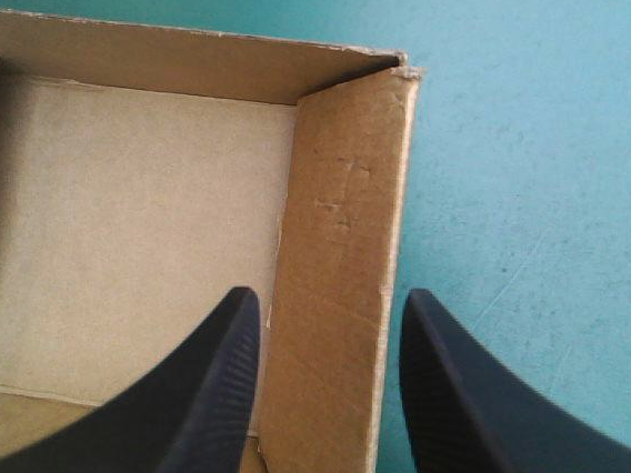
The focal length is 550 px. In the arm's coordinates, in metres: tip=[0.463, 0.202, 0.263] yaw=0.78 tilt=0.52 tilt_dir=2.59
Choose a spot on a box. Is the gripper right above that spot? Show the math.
Box: at (167, 167)
Spot straight below the gripper: (354, 303)
Error right in the picture: about -0.110 m
Error up in the picture: about 0.065 m
Picture right, in the arm's axes = (cos(yaw), sin(yaw)) = (cos(0.78), sin(0.78)) = (0.711, 0.703)
Picture up, in the arm's axes = (-sin(yaw), cos(yaw)) = (-0.703, 0.711)
Move = error right * picture right + error up * picture up = -0.110 * (0.711, 0.703) + 0.065 * (-0.703, 0.711) = (-0.124, -0.031) m
New position = tip + move = (0.463, 0.202) + (-0.124, -0.031) = (0.339, 0.171) m
Distance to move = sqrt((-0.124)^2 + (-0.031)^2) = 0.128 m
Lined up (within 0.02 m)? 0.128 >= 0.02, so no
